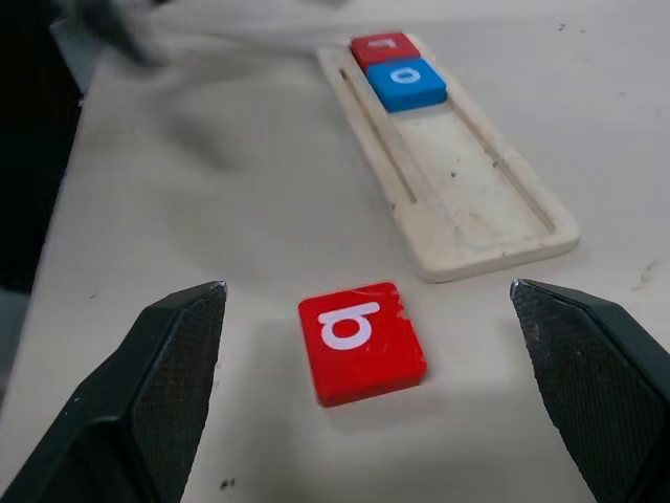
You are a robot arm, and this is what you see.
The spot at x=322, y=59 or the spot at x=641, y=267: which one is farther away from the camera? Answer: the spot at x=322, y=59
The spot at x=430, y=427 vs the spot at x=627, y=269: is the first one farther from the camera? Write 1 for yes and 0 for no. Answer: 0
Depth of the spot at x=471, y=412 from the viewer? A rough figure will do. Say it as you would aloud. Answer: ten centimetres
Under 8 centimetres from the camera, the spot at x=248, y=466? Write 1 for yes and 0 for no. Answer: 0
